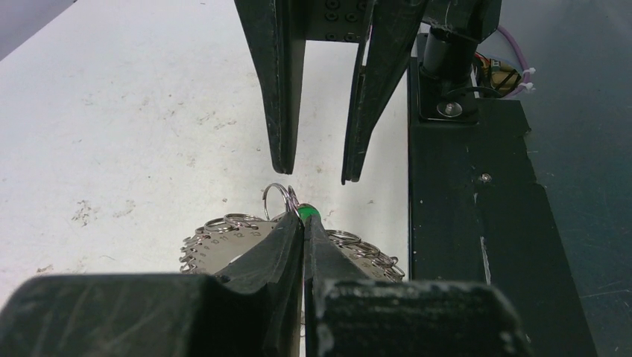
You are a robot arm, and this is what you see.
- What depth does the camera see pixel (47,219) at, in m? A rough figure will do.
- The depth is 0.35 meters.
- What is the distance between the camera and pixel (508,160), in m? A rough figure will do.
- 0.35 meters.
- What distance separates pixel (341,218) from the camera, in m? A rough figure will do.
- Roughly 0.33 meters.
